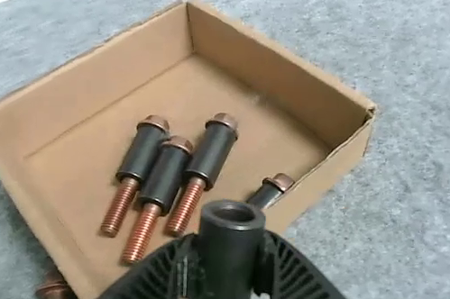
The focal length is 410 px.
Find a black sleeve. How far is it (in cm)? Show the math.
Position in the image: (222, 287)
Endpoints: (188, 257), (255, 276)
Size in the image = √((255 − 188)² + (276 − 257)²) = 70 px
Real size ≈ 2.2 cm
Depth = focal length × real size ÷ size in the image = 410 × 2.2 ÷ 70 = 12.9 cm
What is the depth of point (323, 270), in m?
0.185
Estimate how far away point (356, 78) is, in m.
0.261
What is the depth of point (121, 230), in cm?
20.8
